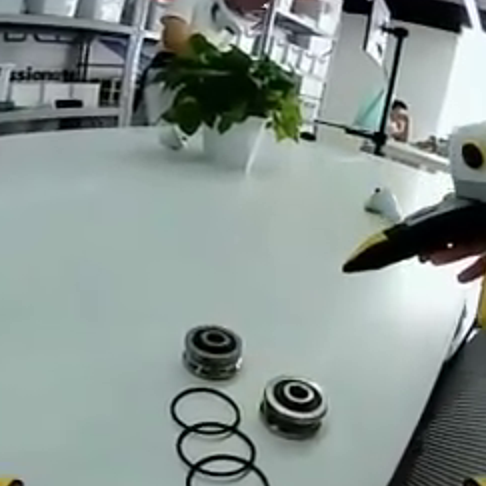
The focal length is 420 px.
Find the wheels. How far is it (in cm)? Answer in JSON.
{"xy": [211, 353], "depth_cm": 27.9}
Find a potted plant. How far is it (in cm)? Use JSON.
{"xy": [229, 97], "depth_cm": 85.6}
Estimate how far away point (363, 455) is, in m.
0.24
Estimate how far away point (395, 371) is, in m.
0.33
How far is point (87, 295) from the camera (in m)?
0.35
